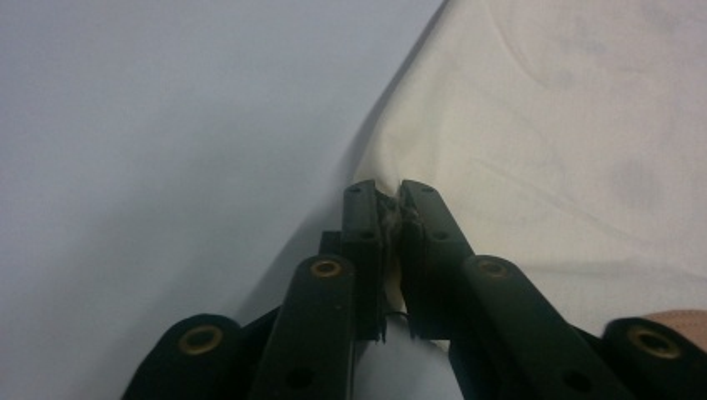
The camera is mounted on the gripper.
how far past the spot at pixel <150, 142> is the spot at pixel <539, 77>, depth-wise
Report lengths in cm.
3.8 cm.
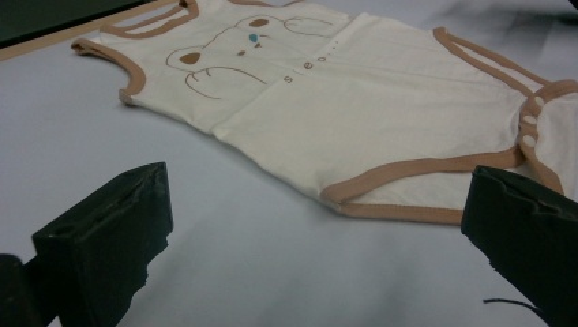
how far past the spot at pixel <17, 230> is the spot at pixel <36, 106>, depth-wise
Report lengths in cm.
8.3 cm.
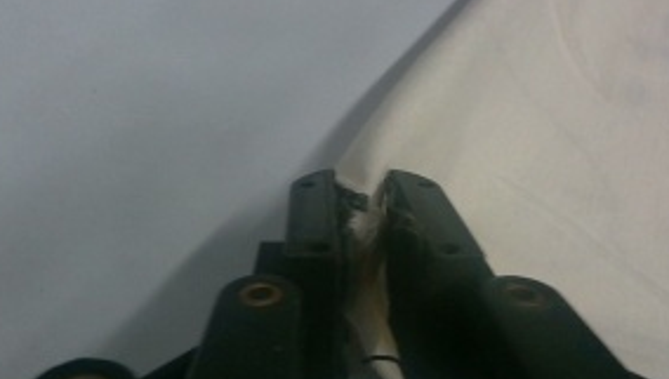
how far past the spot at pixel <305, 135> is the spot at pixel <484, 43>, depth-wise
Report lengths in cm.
2.3 cm.
